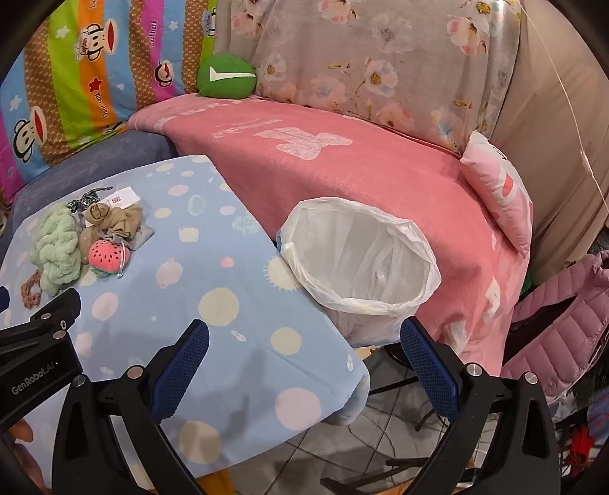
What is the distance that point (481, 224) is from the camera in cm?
46.3

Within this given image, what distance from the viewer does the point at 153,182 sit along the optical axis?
17.34 inches

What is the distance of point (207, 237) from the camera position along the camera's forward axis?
1.141 feet

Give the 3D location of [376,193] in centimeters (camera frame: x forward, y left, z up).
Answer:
(45.7, -14.3, 12.8)

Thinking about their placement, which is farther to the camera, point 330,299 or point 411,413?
point 411,413

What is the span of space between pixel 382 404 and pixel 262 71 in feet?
5.841

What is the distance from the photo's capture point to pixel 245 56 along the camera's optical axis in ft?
3.240

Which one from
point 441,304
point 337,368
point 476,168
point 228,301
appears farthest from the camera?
point 476,168

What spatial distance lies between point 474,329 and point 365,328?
281mm

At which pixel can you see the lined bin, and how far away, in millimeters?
[362, 263], 509 millimeters

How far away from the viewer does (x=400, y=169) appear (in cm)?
57.6

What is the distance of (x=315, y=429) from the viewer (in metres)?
0.741

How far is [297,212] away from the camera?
0.391 m

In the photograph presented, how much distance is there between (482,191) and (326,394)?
2.302ft

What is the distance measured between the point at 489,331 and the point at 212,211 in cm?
71.0

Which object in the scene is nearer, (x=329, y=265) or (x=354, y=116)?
(x=329, y=265)

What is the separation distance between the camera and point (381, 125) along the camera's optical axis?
93.4cm

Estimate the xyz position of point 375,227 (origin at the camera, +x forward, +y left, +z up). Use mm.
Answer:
(438, -133, 56)
